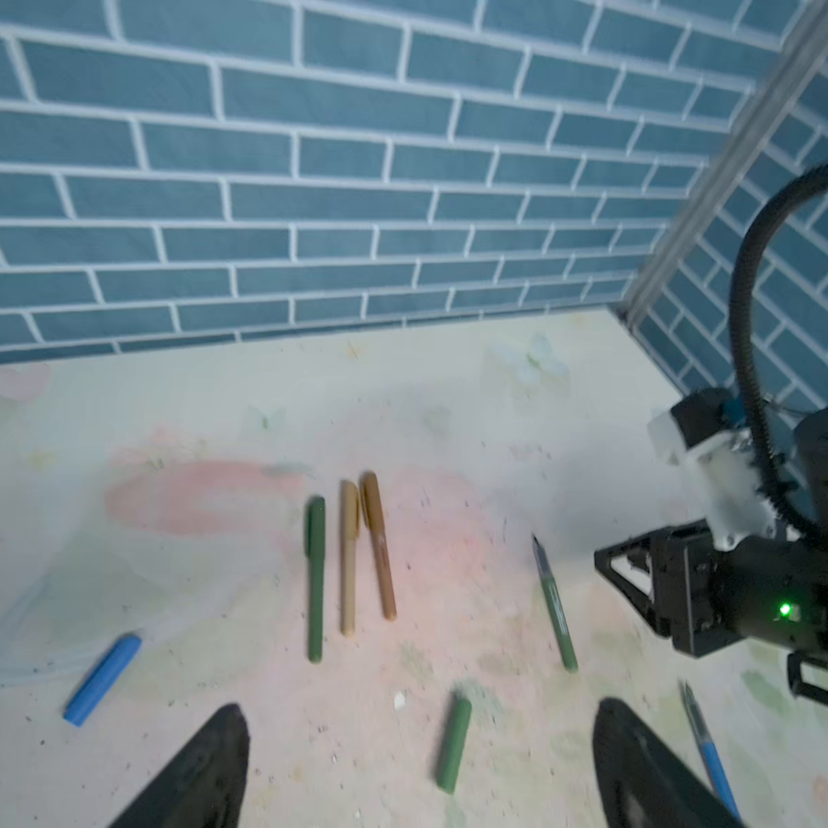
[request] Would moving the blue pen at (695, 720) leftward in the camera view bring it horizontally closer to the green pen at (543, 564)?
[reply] yes
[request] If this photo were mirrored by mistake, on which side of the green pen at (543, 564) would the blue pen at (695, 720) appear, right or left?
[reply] left
